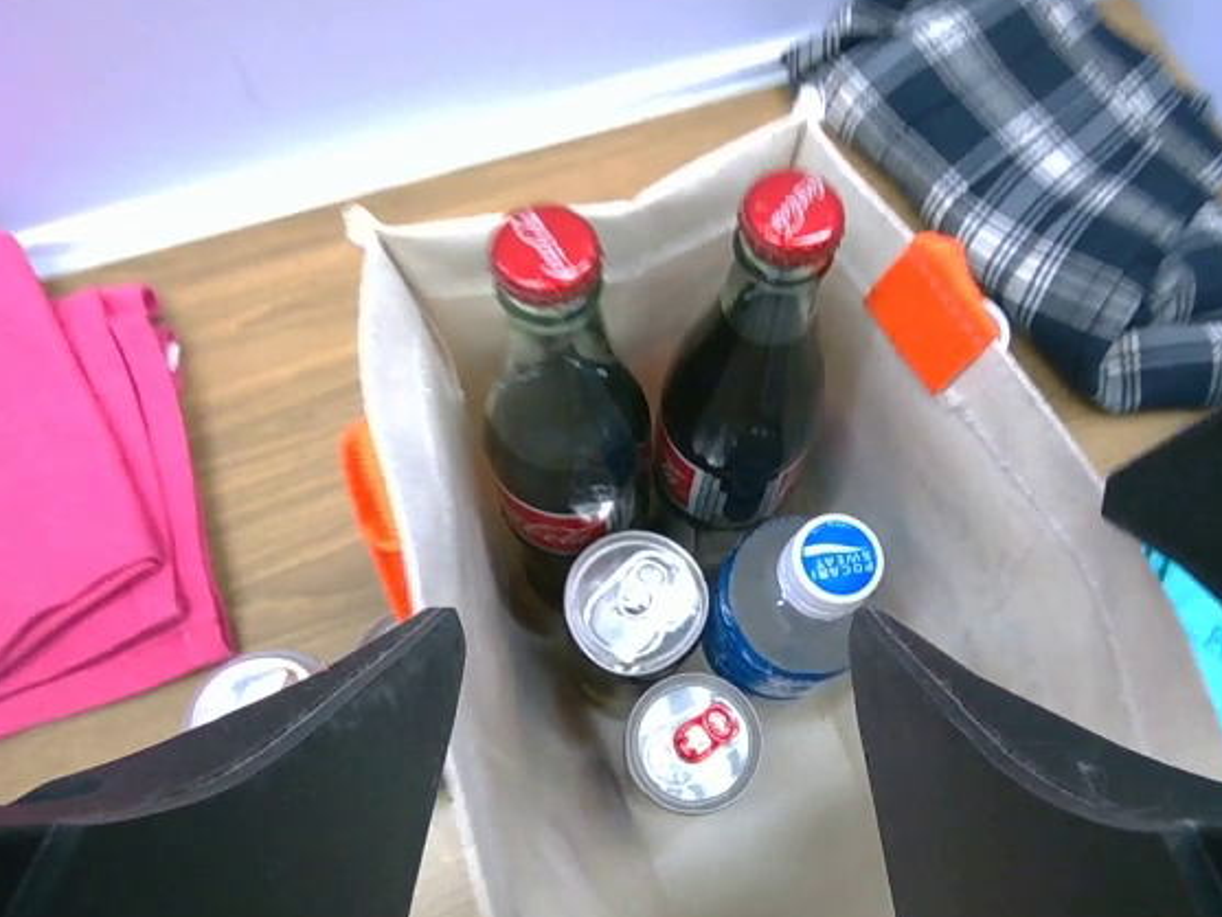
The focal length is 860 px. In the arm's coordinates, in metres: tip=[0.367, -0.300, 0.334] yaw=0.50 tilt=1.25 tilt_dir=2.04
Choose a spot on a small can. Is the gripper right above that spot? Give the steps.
Small can: pixel (692, 729)
Going straight down, the gripper lands at: (627, 750)
Gap right in the image: about 0.024 m
Gap up in the image: about 0.009 m
Image right, in the arm's axes = (cos(yaw), sin(yaw)) = (cos(0.50), sin(0.50)) = (0.878, 0.479)
Image up, in the arm's axes = (-sin(yaw), cos(yaw)) = (-0.479, 0.878)
Move = gap right * image right + gap up * image up = 0.024 * (0.878, 0.479) + 0.009 * (-0.479, 0.878) = (0.017, 0.019) m
Target = tip + move = (0.367, -0.300) + (0.017, 0.019) = (0.384, -0.281) m
Distance to move = sqrt(0.017^2 + 0.019^2) = 0.025 m
Lined up (within 0.02 m)? 0.025 >= 0.02, so no
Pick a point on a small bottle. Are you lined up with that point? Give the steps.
Small bottle: pixel (799, 575)
Going straight down, the gripper lands at: (627, 750)
Gap right in the image: about 0.051 m
Gap up in the image: about 0.045 m
Image right, in the arm's axes = (cos(yaw), sin(yaw)) = (cos(0.50), sin(0.50)) = (0.878, 0.479)
Image up, in the arm's axes = (-sin(yaw), cos(yaw)) = (-0.479, 0.878)
Move = gap right * image right + gap up * image up = 0.051 * (0.878, 0.479) + 0.045 * (-0.479, 0.878) = (0.023, 0.064) m
Target = tip + move = (0.367, -0.300) + (0.023, 0.064) = (0.390, -0.236) m
Distance to move = sqrt(0.023^2 + 0.064^2) = 0.068 m
Lined up (within 0.02 m)? 0.068 >= 0.02, so no
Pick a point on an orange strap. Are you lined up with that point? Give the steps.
Orange strap: pixel (926, 301)
Going straight down, the gripper lands at: (627, 750)
Gap right in the image: about 0.081 m
Gap up in the image: about 0.115 m
Image right, in the arm's axes = (cos(yaw), sin(yaw)) = (cos(0.50), sin(0.50)) = (0.878, 0.479)
Image up, in the arm's axes = (-sin(yaw), cos(yaw)) = (-0.479, 0.878)
Move = gap right * image right + gap up * image up = 0.081 * (0.878, 0.479) + 0.115 * (-0.479, 0.878) = (0.016, 0.140) m
Target = tip + move = (0.367, -0.300) + (0.016, 0.140) = (0.383, -0.160) m
Distance to move = sqrt(0.016^2 + 0.140^2) = 0.141 m
Lined up (within 0.02 m)? 0.141 >= 0.02, so no
